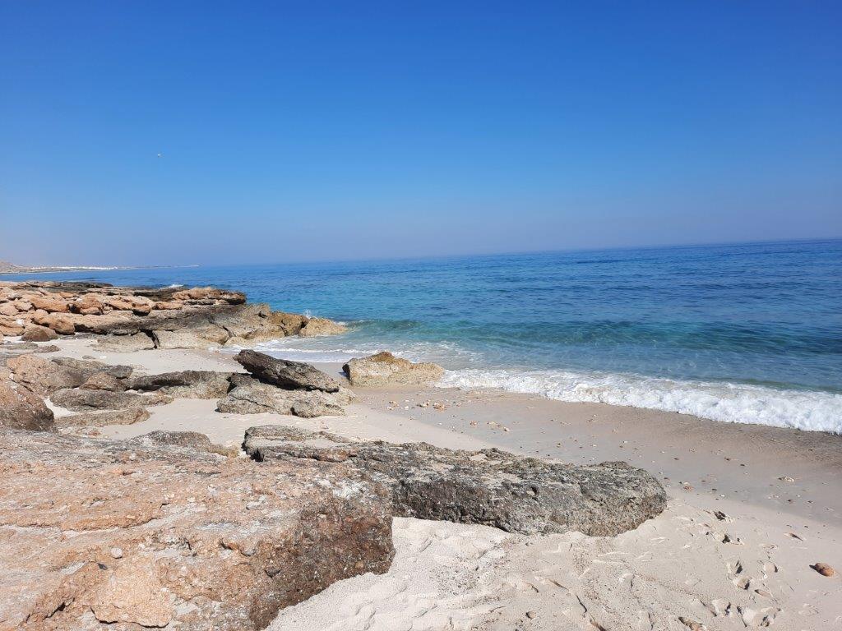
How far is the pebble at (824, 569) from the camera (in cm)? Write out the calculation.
Endpoints: (810, 564), (833, 576)
Real size ≈ 20.0 cm
Size in pixels = sqrt((833 - 810)^2 + (576 - 564)^2) = 26 px
Focal length ≈ 480 px
Distance from the camera = focal length * real size / size in pixels = 480 * 20.0 / 26 = 369.2 cm
